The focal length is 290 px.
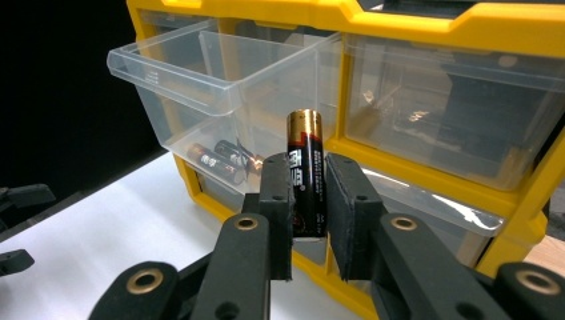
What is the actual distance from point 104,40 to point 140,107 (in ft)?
1.10

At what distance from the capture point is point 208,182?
17.27 inches

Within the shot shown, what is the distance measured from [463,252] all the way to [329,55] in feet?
0.56

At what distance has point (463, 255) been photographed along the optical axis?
8.34 inches

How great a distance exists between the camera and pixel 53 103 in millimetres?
1114

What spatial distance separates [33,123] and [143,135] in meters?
0.46

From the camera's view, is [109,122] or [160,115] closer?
[160,115]

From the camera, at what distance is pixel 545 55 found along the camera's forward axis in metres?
0.12

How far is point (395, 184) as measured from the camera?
21.1 cm

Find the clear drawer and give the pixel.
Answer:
[227,86]

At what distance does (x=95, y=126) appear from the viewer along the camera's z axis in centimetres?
127.2

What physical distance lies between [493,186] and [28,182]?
1.51 meters

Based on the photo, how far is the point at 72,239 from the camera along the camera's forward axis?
0.44 metres

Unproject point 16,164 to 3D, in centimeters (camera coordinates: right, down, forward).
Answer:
(-101.4, 1.9, 110.1)

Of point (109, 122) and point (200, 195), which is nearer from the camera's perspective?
point (200, 195)

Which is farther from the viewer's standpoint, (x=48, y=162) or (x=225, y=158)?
(x=48, y=162)

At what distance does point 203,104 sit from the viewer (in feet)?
0.45

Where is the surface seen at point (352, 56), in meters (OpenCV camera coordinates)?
(0.047, -0.068, 0.190)
